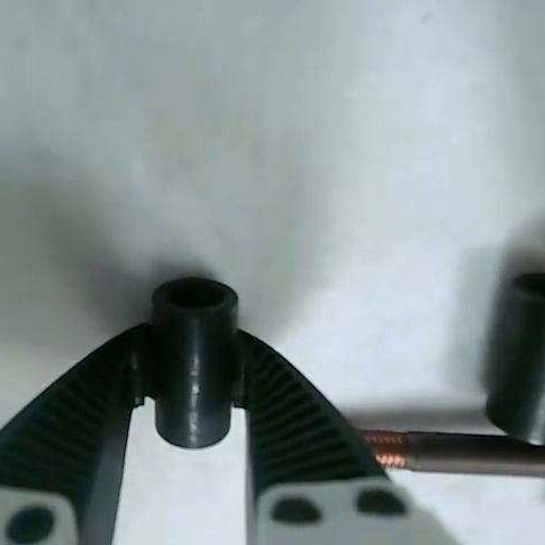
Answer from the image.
From where the camera stands, is the copper bolt at (457, 451) or the upright black sleeve at (193, 358) closer?
A. the upright black sleeve
B. the copper bolt
Answer: A
How much does the upright black sleeve at (193, 358) measure along its longest side?
A. 0.093 m
B. 0.044 m
Answer: B
Please work out how wide the upright black sleeve at (193, 358) is.
A. 0.020 m
B. 0.030 m
Answer: A
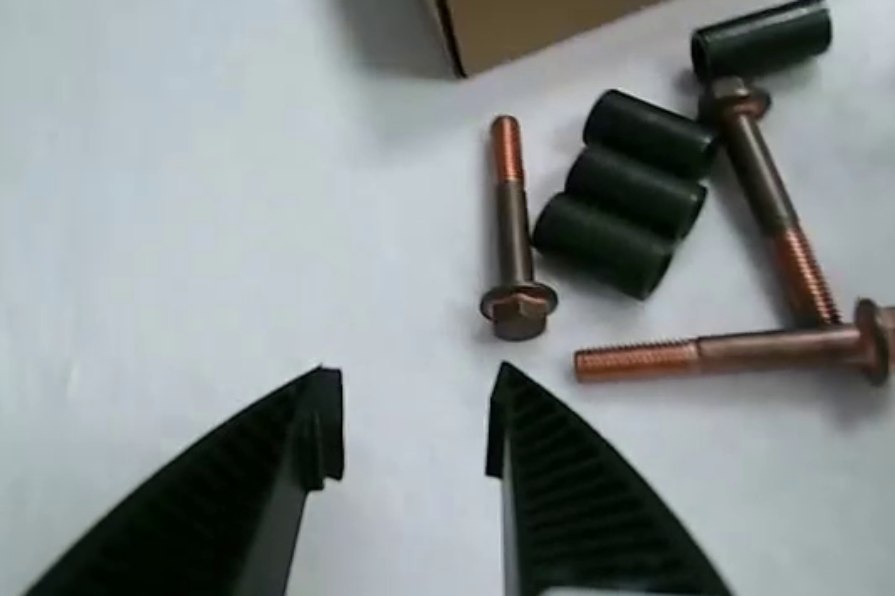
Please work out how wide the single sleeve at (761, 37) is.
Answer: 0.019 m.
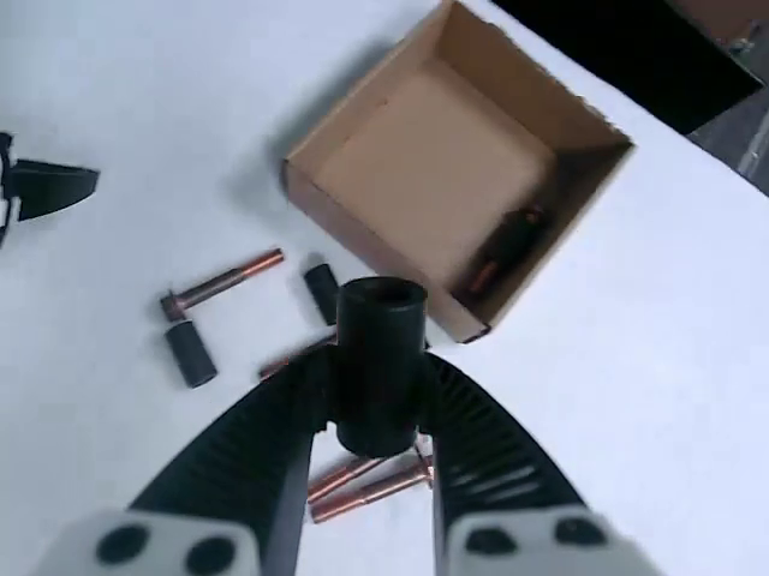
Please work out how wide the held sleeve at (381, 319) is.
Answer: 0.022 m.
